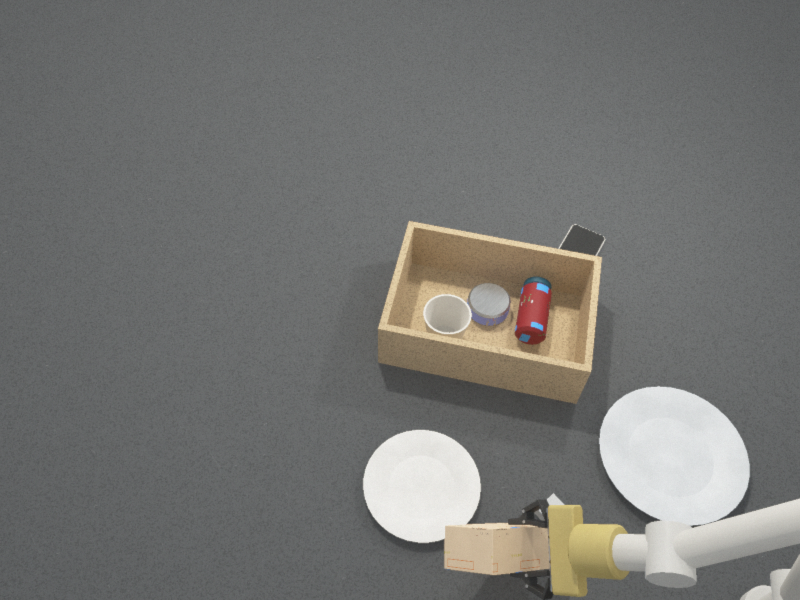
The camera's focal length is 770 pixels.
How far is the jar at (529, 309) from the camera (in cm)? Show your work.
True size: about 5.7 cm
Endpoints: (519, 308), (548, 312)
Size in the image = sqrt((548 - 519)^2 + (312 - 308)^2) = 29 px
Distance = focal length * true size / size in the image = 770 * 5.7 / 29 = 151.3 cm
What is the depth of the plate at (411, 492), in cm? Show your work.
True size: about 19.9 cm
Endpoints: (374, 517), (468, 454)
Size in the image = sqrt((468 - 374)^2 + (517 - 454)^2) = 113 px
Distance = focal length * true size / size in the image = 770 * 19.9 / 113 = 135.6 cm
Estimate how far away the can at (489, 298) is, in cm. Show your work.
True size: about 8.8 cm
Endpoints: (489, 283), (489, 325)
Size in the image = 325 - 283 = 42 px
Distance = focal length * true size / size in the image = 770 * 8.8 / 42 = 161.3 cm
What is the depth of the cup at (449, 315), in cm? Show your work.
True size: about 8.9 cm
Endpoints: (424, 310), (470, 319)
Size in the image = sqrt((470 - 424)^2 + (319 - 310)^2) = 47 px
Distance = focal length * true size / size in the image = 770 * 8.9 / 47 = 145.8 cm
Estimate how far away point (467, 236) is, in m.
1.500
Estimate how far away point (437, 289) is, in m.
1.569
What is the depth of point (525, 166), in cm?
178.0
